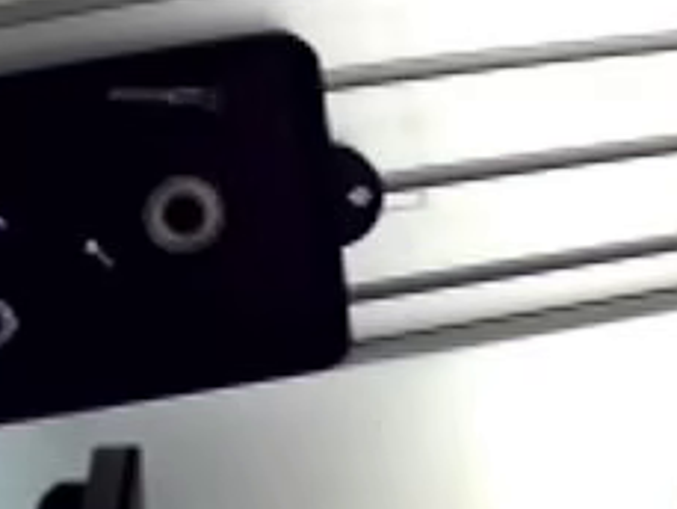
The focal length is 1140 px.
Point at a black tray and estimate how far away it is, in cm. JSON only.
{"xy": [246, 318], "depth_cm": 50.5}
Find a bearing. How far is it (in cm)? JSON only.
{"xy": [181, 217], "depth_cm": 48.7}
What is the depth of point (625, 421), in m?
0.552
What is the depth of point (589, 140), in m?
0.503
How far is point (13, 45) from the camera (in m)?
0.465
